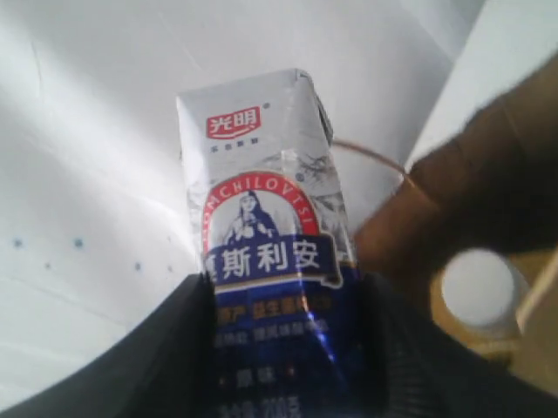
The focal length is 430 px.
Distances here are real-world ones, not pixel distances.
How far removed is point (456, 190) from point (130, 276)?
16.24 inches

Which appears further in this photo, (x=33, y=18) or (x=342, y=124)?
(x=342, y=124)

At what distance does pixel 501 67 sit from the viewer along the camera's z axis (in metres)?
0.648

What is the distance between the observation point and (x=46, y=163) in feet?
1.515

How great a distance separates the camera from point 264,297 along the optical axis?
0.104 metres

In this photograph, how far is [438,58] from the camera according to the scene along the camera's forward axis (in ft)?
2.602

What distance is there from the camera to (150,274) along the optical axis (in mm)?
570

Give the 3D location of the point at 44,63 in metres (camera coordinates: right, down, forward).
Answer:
(-0.230, -0.125, 0.428)

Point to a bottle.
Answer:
(482, 292)

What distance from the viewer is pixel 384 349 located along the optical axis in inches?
3.81

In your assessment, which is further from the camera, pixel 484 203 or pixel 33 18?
pixel 33 18

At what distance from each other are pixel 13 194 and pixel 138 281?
18.5 centimetres

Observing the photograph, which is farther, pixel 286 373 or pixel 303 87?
pixel 303 87

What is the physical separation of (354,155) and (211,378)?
25.15 inches

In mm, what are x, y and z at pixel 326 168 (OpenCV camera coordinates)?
(14, -6, 119)

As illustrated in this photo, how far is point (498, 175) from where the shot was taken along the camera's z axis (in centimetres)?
32.5

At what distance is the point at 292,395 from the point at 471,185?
0.898ft

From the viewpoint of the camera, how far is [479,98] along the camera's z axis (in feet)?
2.148
